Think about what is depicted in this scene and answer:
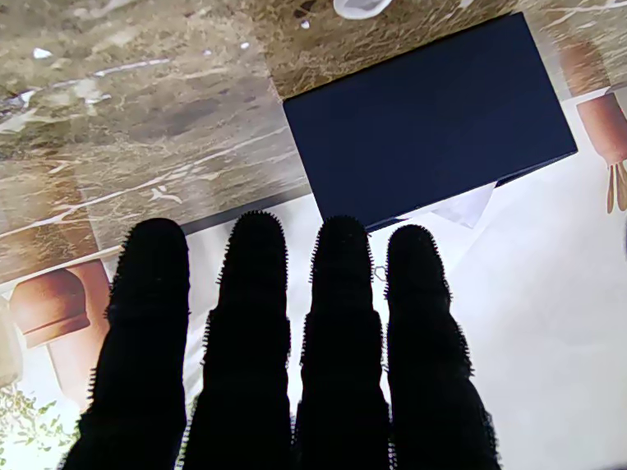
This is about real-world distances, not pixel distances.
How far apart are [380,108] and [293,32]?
67 mm

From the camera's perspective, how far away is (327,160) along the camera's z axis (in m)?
0.223

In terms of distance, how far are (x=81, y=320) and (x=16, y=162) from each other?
37.9cm

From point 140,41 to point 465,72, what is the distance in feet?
0.484

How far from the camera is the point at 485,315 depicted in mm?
590

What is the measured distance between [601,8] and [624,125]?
490mm

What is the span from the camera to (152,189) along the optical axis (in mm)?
309

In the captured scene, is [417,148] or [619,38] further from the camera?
[619,38]

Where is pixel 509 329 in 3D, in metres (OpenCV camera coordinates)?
(0.263, 0.126, 0.588)

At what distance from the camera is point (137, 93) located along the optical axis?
17.3cm

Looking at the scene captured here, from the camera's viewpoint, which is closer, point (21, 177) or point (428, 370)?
point (428, 370)

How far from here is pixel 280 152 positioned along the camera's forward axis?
328 mm

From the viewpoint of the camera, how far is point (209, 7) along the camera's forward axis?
136 mm

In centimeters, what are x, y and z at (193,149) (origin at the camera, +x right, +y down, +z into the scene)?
(-6.7, -4.8, 25.7)

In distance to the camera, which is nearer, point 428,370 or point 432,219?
point 428,370

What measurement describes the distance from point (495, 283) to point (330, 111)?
1.516 feet

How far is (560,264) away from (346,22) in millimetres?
559

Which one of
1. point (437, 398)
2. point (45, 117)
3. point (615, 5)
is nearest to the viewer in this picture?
point (437, 398)

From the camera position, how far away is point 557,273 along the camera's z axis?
0.603 metres

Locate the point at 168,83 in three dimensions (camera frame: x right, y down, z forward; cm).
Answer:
(-5.5, -5.8, 17.3)

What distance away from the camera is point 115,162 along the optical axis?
238 millimetres

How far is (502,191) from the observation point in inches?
24.23

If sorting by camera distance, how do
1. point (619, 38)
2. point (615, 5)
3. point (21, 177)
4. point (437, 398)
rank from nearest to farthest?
1. point (437, 398)
2. point (21, 177)
3. point (615, 5)
4. point (619, 38)
